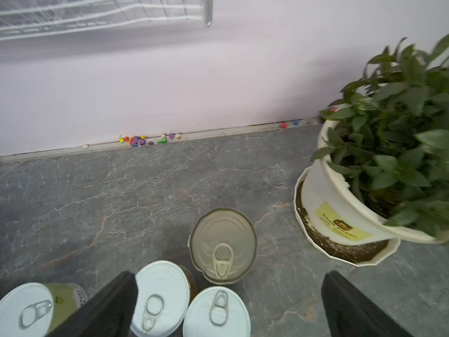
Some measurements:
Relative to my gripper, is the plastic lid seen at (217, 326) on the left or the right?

Measured against the claw, the plastic lid seen at (217, 326) lies left.

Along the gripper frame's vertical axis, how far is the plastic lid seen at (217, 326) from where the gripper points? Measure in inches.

According to the wrist camera, the plastic lid seen at (217, 326) sits relative to the claw's center line at 6.0 inches down.

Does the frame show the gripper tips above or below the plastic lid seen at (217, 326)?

In the frame, the gripper tips are above the plastic lid seen at (217, 326).

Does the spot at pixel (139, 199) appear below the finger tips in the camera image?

No.

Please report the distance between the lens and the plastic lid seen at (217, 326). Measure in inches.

The z-distance from the camera to the plastic lid seen at (217, 326) is 8.6 inches.

